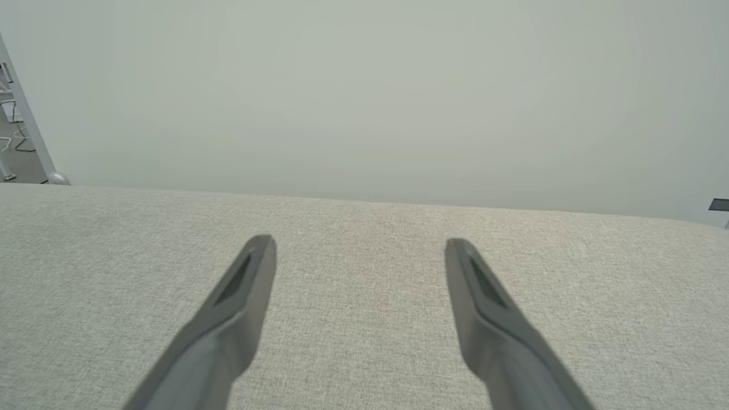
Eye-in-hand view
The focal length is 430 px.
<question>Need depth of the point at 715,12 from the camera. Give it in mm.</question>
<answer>It's roughly 510 millimeters from the lens.</answer>
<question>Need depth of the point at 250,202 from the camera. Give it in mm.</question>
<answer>It's roughly 476 millimeters from the lens.</answer>
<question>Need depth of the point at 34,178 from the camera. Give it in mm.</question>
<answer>It's roughly 1340 millimeters from the lens.</answer>
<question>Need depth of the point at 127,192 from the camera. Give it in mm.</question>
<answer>It's roughly 493 millimeters from the lens.</answer>
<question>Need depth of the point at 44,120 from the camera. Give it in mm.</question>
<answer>It's roughly 746 millimeters from the lens.</answer>
